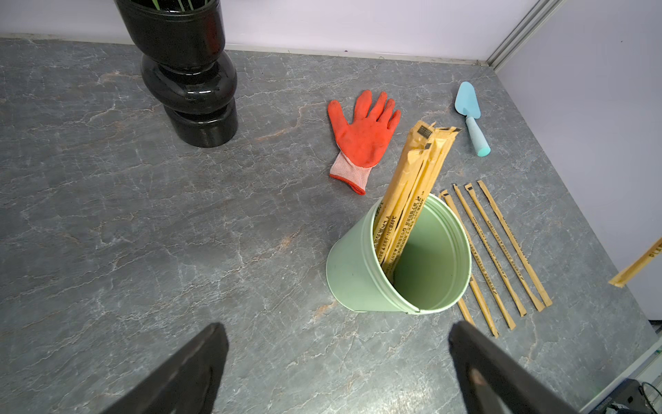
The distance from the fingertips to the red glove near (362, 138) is 37.5 centimeters.
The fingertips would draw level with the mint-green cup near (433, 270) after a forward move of 13.7 centimeters.
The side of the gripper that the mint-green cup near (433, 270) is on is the right.
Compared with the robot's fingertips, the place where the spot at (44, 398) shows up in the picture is lower.
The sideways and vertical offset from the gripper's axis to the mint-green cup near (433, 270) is 11.0 centimeters to the right and 9.1 centimeters down.
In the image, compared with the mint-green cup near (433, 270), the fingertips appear lower.
